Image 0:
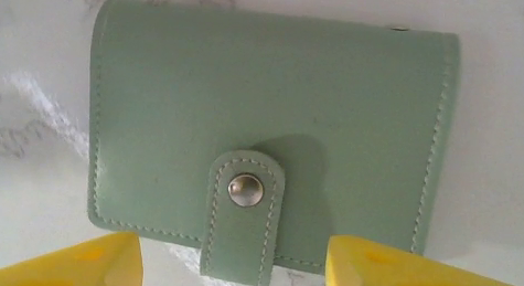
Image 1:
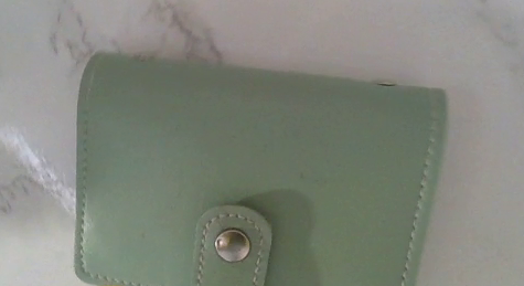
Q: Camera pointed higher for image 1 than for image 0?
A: yes
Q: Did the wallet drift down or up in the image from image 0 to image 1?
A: down
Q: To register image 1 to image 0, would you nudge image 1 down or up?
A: up
